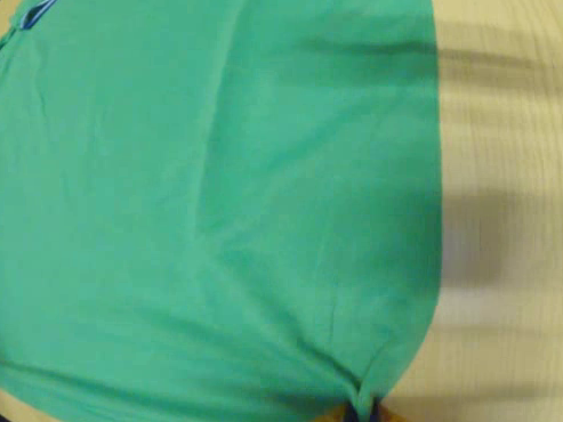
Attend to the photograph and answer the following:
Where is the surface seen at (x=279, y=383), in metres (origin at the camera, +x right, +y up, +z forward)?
(-0.004, -0.080, 0.137)

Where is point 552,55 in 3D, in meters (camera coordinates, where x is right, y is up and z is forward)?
(0.116, 0.088, 0.120)

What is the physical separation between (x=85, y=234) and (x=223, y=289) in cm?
8.9

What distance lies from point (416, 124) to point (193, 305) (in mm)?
125

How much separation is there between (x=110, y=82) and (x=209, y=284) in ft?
0.471

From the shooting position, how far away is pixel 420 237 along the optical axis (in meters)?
0.129

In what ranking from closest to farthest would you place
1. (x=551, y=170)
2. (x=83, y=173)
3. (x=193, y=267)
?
1. (x=551, y=170)
2. (x=193, y=267)
3. (x=83, y=173)

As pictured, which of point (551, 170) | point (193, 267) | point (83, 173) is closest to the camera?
point (551, 170)

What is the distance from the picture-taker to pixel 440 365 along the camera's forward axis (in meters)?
0.121

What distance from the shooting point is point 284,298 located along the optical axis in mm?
141

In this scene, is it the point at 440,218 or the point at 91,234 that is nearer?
the point at 440,218

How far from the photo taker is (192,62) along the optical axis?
169 millimetres

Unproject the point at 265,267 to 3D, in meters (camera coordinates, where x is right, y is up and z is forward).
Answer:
(-0.007, -0.025, 0.144)

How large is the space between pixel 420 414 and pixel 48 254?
215 millimetres

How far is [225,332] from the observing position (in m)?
0.146

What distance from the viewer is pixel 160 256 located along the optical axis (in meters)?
0.160

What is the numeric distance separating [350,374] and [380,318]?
1.16 inches

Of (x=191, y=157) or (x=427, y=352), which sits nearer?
(x=427, y=352)

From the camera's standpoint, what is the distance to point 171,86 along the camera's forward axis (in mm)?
170

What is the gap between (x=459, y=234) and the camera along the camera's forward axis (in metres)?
0.125

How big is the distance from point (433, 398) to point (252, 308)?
0.279 ft

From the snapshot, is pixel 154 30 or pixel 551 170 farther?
pixel 154 30

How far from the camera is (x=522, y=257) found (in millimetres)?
116
